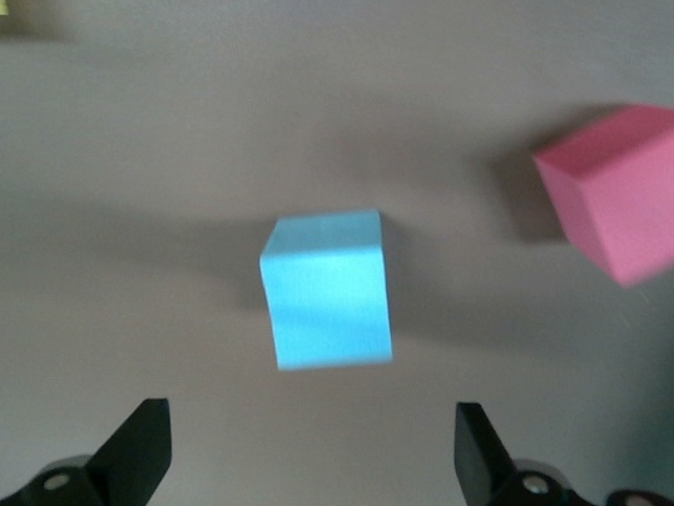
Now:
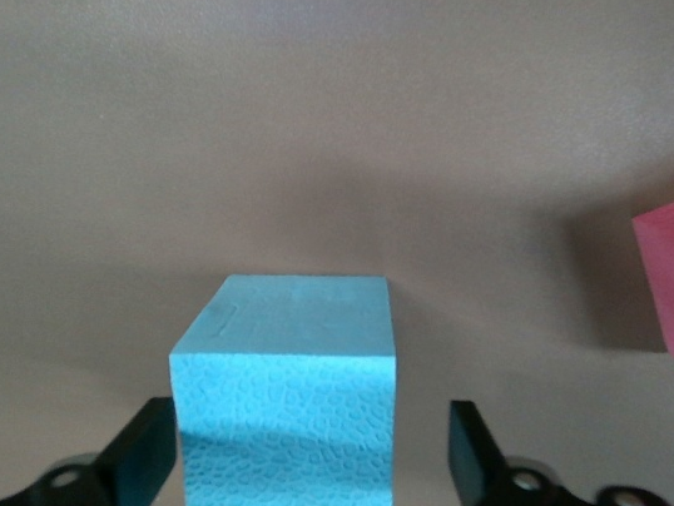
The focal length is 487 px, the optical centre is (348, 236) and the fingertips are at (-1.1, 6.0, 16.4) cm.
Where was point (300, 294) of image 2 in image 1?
[325, 226]
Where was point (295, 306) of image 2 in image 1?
[323, 232]
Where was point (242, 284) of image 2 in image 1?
[288, 223]
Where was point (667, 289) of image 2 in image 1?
[562, 204]
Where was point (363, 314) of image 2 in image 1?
[365, 233]
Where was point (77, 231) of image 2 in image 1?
[177, 197]
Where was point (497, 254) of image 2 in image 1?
[450, 187]
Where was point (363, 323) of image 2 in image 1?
[365, 237]
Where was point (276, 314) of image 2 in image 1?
[313, 237]
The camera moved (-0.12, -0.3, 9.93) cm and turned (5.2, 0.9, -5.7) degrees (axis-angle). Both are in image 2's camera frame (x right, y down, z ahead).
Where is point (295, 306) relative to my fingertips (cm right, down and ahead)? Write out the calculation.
Match in image 1: (323, 232)
Lens distortion: small
Without the rotation = (323, 232) rotated by (-5.2, -0.9, 5.7) degrees = (314, 273)
Disparity in y = 273 − 306 = -33 px
Pixels from centre = 273 − 236 = 37 px
Depth = (focal length × move down − pixels from centre × move ahead) ÷ disparity = (487 × (-0.3) − 37 × 9.93) ÷ (-33) = (-146.1 − 367.41) ÷ (-33) = -513.51 ÷ (-33) = 15.6 cm
Right of the camera = (x − centre x) × depth ÷ focal length = (295 − 348) × 15.6 ÷ 487 = -1.7 cm
Down from the camera = (y − centre y) × depth ÷ focal length = (306 − 236) × 15.6 ÷ 487 = 2.2 cm
Offset = (right, down, depth) − fingertips = (-1.7, 2.2, 15.6) − (-1.1, 6.0, 16.4) = (-0.6, -3.8, -0.8) cm
Would closing now pinch that exact spot? no
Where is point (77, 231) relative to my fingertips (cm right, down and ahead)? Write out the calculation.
Match in image 1: (177, 197)
Lens distortion: small
Without the rotation = (177, 197) rotated by (-5.2, -0.9, 5.7) degrees = (172, 224)
Disparity in x = 172 − 77 = 95 px
Pixels from centre = 172 − 348 = -176 px
Depth = (focal length × move right − pixels from centre × move ahead) ÷ disparity = (487 × (-0.12) − (-176) × 9.93) ÷ 95 = (-58.44 − (-1747.68)) ÷ 95 = 1689.24 ÷ 95 = 17.8 cm
Right of the camera = (x − centre x) × depth ÷ focal length = (77 − 348) × 17.8 ÷ 487 = -9.9 cm
Down from the camera = (y − centre y) × depth ÷ focal length = (231 − 236) × 17.8 ÷ 487 = -0.2 cm
Offset = (right, down, depth) − fingertips = (-9.9, -0.2, 17.8) − (-1.1, 6.0, 16.4) = (-8.8, -6.2, 1.4) cm
Would closing now pinch that exact spot? no
